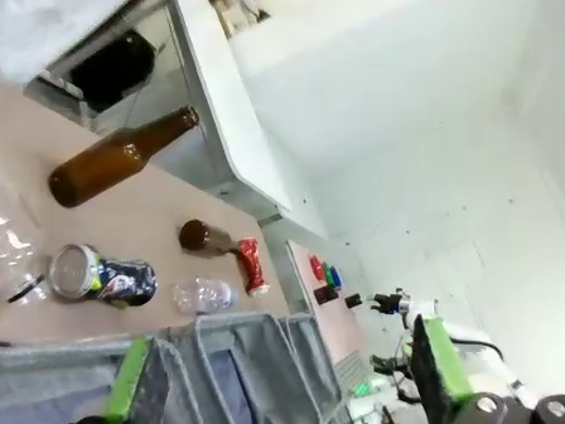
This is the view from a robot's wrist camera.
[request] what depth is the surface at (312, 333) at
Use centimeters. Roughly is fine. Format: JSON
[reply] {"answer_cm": 107}
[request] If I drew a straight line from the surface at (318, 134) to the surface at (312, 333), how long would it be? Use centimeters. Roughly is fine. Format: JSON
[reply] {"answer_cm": 222}
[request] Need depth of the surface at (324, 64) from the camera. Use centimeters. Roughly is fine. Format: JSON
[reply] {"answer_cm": 234}
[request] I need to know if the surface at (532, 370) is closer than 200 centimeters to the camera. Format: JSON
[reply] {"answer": false}
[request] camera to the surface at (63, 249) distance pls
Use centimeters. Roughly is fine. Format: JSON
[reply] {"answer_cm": 44}
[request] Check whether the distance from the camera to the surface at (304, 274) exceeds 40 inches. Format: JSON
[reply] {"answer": true}
